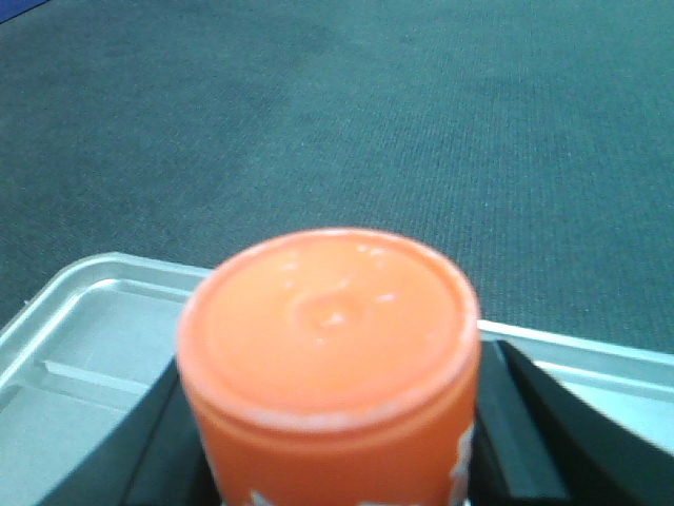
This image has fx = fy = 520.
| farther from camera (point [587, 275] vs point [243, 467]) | Point [587, 275] |
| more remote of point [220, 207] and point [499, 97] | Point [499, 97] |
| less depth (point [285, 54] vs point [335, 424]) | Point [335, 424] |
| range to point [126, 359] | 0.167 m |
